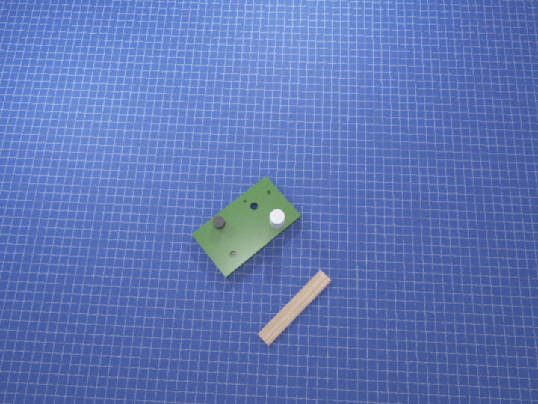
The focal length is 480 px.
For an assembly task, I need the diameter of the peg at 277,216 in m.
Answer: 0.027
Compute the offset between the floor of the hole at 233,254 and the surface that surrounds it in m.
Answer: 0.010
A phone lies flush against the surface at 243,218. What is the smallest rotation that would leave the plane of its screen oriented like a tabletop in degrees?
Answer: 0
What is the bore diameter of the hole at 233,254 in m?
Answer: 0.013
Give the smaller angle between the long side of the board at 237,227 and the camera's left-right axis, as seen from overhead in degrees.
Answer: 40
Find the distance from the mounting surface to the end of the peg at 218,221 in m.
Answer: 0.017
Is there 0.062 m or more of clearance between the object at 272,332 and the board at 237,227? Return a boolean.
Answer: true
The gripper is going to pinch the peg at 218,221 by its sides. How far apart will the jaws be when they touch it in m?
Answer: 0.023
